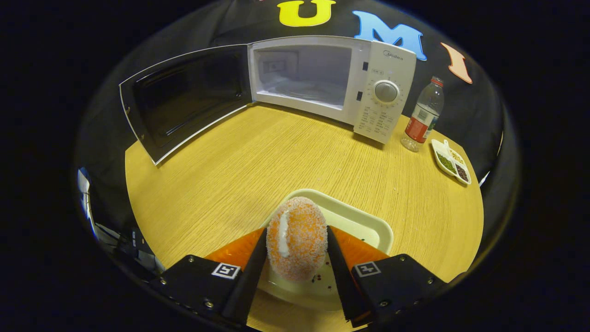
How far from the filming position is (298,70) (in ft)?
0.935

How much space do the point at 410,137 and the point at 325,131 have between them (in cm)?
22.1

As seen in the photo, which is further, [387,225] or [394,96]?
[394,96]

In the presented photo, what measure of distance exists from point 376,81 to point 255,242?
32.0 centimetres

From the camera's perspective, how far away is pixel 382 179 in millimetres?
230

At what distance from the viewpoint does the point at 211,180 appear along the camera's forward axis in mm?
218

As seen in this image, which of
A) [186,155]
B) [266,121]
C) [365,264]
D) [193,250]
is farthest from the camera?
[266,121]

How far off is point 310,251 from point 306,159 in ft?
0.598

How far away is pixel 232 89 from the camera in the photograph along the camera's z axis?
1.051 ft

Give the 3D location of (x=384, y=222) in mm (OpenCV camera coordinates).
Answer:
(113, 78, 153)

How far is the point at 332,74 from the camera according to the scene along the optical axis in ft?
0.876

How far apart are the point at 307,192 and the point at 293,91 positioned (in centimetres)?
30.6

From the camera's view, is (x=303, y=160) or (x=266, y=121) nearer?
(x=303, y=160)

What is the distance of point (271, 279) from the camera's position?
11.9cm

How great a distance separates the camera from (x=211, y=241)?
149 millimetres

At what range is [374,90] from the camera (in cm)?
20.7

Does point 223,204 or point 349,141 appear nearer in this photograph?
point 223,204

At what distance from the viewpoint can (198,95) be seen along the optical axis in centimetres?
24.8

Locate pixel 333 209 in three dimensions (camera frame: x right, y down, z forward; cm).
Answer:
(4.9, 5.9, 18.1)

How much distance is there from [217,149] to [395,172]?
35.9 cm

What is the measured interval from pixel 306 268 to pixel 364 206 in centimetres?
13.8

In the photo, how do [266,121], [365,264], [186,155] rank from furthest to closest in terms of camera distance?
[266,121] → [186,155] → [365,264]

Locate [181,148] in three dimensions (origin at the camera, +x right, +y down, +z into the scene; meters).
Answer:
(-0.273, -0.056, 0.272)
